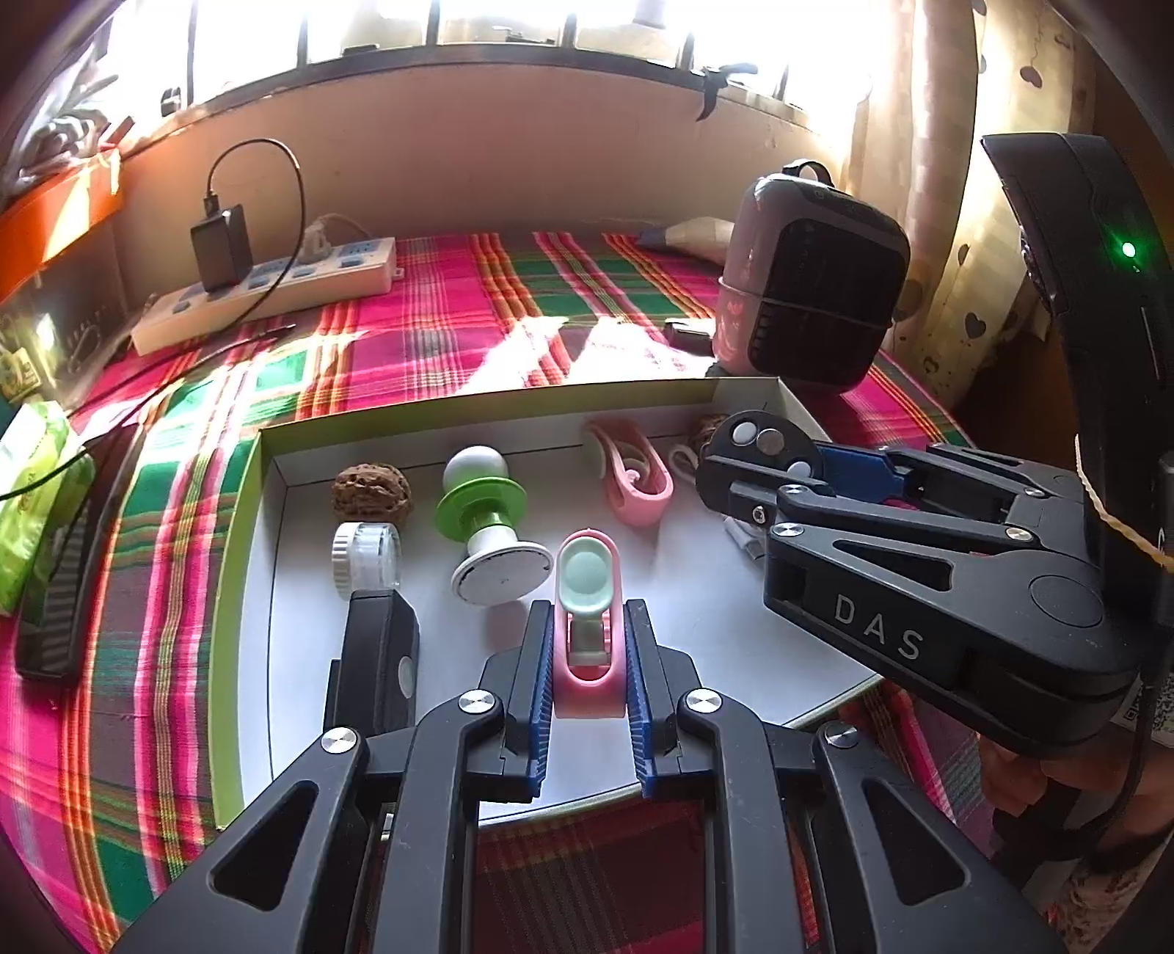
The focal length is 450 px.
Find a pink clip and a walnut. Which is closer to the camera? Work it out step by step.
Pink clip: pixel (588, 671), depth ≈ 10.1 cm
Walnut: pixel (368, 492), depth ≈ 14.3 cm
Comparison: 10.1 < 14.3
Closer to the camera: pink clip
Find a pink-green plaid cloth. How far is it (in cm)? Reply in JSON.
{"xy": [344, 359], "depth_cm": 23.4}
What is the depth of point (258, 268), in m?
0.280
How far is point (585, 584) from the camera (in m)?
0.113
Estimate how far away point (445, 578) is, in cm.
15.5
